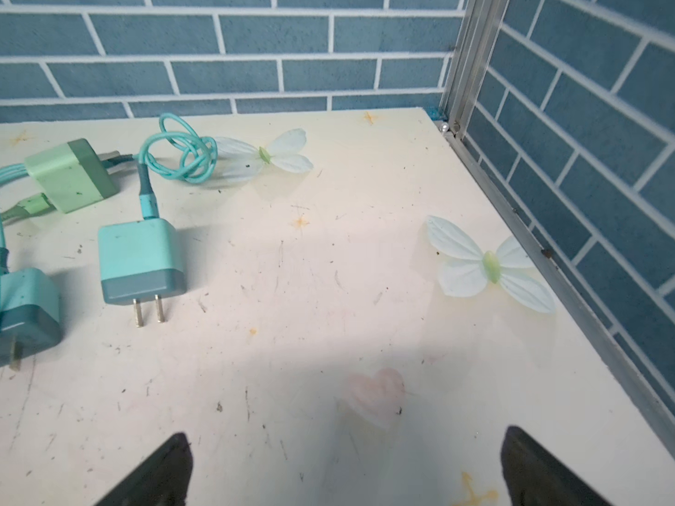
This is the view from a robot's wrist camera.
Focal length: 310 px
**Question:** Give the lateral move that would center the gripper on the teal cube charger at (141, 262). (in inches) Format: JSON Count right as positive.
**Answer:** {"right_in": -5}

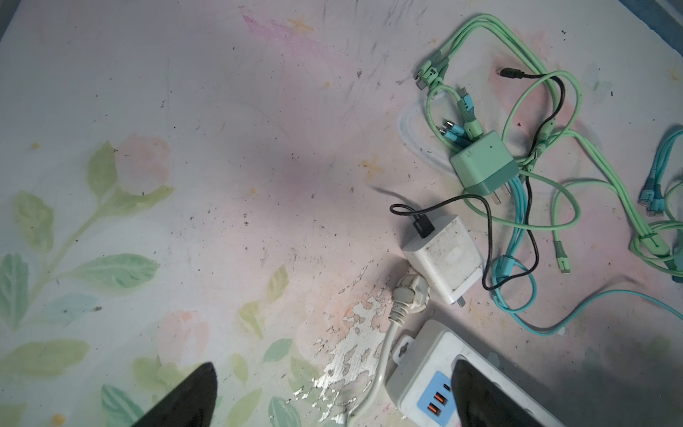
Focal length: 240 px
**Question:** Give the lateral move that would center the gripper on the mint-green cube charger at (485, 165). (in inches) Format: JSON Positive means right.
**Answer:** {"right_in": 6}

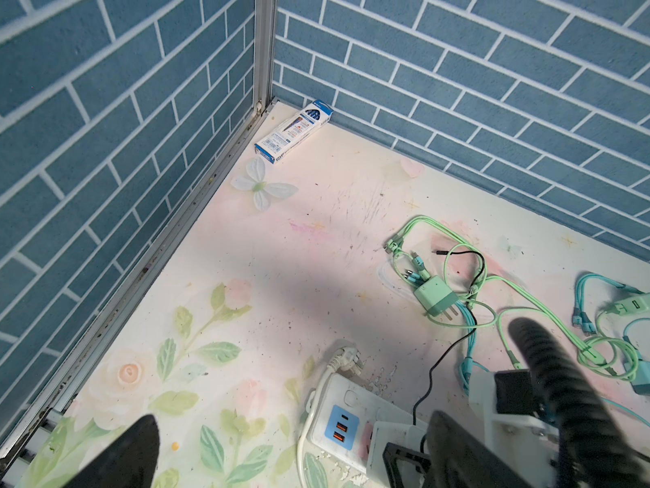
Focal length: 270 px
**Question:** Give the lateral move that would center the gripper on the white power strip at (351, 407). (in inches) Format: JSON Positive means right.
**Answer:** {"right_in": 3}

